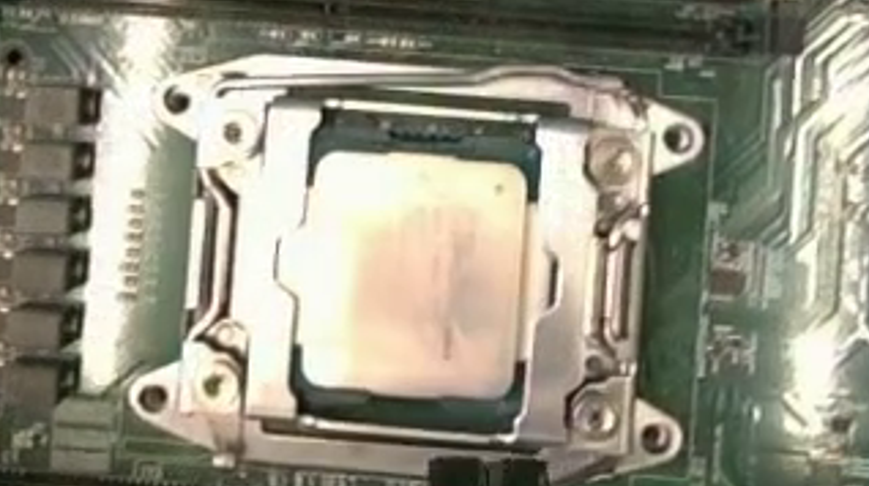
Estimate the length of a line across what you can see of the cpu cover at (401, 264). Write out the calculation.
Physical span ≈ 7.5 cm
Edges: (388, 472), (414, 66)
Span in pixels = sqrt((414 - 388)^2 + (472 - 66)^2) = 407 px
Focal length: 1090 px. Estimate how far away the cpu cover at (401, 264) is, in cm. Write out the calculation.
Depth = focal length * physical span / span in pixels = 1090 * 7.5 / 407 = 20.1 cm
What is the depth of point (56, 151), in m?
0.198
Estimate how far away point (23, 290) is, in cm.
19.7
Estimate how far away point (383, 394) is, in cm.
19.9
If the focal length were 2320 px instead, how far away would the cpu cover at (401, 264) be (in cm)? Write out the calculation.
Depth = focal length * physical span / span in pixels = 2320 * 7.5 / 407 = 42.8 cm
